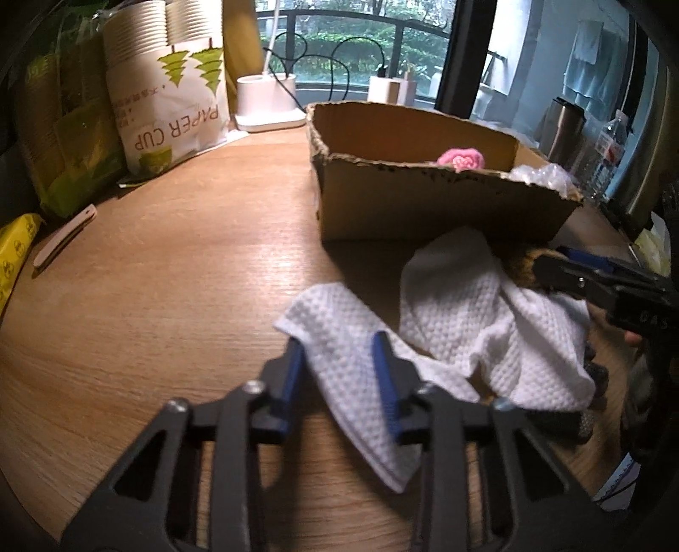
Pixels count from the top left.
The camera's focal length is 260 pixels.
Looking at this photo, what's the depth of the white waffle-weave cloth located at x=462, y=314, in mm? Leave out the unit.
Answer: 137
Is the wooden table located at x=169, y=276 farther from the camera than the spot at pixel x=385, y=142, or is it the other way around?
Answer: spot at pixel x=385, y=142
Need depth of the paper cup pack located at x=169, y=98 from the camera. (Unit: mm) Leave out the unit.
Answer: 178
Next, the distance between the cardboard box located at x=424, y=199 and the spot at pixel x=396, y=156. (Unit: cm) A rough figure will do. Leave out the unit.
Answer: 13
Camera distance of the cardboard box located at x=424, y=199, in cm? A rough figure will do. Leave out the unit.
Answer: 15
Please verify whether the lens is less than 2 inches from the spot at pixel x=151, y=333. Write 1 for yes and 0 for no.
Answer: 0
